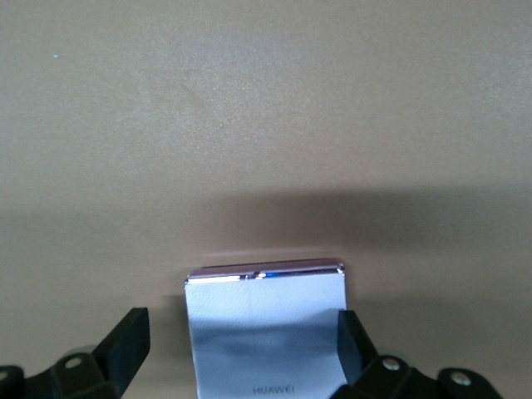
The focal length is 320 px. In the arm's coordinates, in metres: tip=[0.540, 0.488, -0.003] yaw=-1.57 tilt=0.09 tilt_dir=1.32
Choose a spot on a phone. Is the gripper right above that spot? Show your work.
Phone: at (263, 319)
Going straight down, the gripper lands at: (246, 317)
Error right in the image: about 0.010 m
Error up in the image: about 0.005 m
Image right, in the arm's axes = (cos(yaw), sin(yaw)) = (cos(-1.57), sin(-1.57)) = (0.001, -1.000)
Image up, in the arm's axes = (-sin(yaw), cos(yaw)) = (1.000, 0.001)
Move = error right * image right + error up * image up = 0.010 * (0.001, -1.000) + 0.005 * (1.000, 0.001) = (0.005, -0.010) m
New position = tip + move = (0.540, 0.488) + (0.005, -0.010) = (0.545, 0.478) m
Length of the move = sqrt(0.005^2 + (-0.010)^2) = 0.011 m
Lined up (within 0.02 m)? 0.011 < 0.02, so yes
